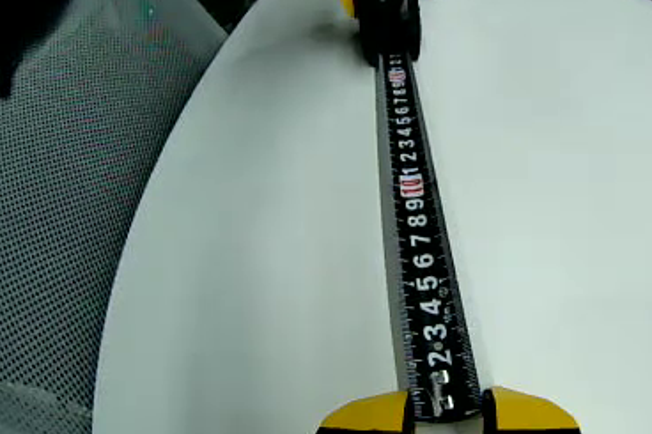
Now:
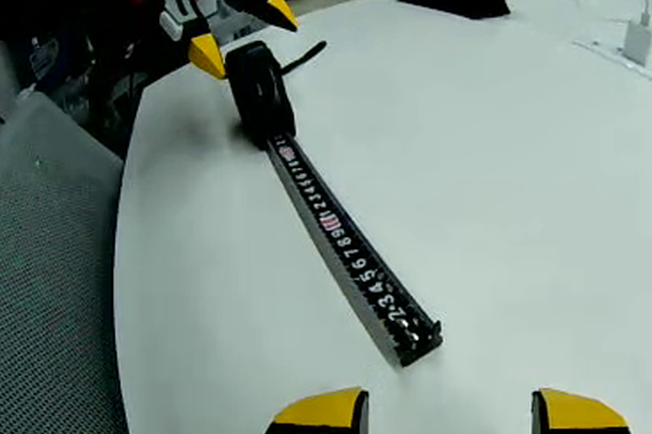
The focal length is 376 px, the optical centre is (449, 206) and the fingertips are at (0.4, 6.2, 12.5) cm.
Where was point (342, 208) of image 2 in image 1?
[433, 171]
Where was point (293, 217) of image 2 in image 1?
[372, 152]
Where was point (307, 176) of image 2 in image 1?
[409, 111]
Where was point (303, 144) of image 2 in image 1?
[419, 74]
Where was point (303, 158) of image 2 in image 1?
[413, 89]
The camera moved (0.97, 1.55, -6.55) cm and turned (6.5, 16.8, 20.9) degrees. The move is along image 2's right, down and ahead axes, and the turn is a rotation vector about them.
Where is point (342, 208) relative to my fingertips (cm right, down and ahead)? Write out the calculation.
In image 1: (433, 171)
Lens distortion: small
With the camera's turn undone = (433, 171) rotated by (-6.5, -16.8, -20.9) degrees = (316, 242)
Disparity in y = 242 - 208 = 34 px
Pixels from centre = 242 - 206 = 36 px
Depth = (focal length * move down - pixels from centre * move ahead) / disparity = (376 * 1.55 - 36 * (-6.55)) / 34 = (582.8 - (-235.8)) / 34 = 818.6 / 34 = 24.1 cm
Right of the camera = (x - centre x) * depth / focal length = (342 - 449) * 24.1 / 376 = -6.9 cm
Down from the camera = (y - centre y) * depth / focal length = (208 - 206) * 24.1 / 376 = 0.1 cm
Offset = (right, down, depth) - fingertips = (-6.9, 0.1, 24.1) - (0.4, 6.2, 12.5) = (-7.3, -6.1, 11.6) cm
Between the fingers? no
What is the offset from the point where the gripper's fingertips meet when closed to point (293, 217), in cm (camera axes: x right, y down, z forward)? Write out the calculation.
In image 1: (372, 152)
Lens distortion: too large to triangulate
Depth by eye ≈ 24.5 cm
Right of the camera ≈ -10.8 cm
Down from the camera ≈ 0.7 cm
Offset = (right, down, depth) - fingertips = (-10.8, 0.7, 24.5) - (0.4, 6.2, 12.5) = (-11.2, -5.5, 12.0) cm
Between the fingers? no
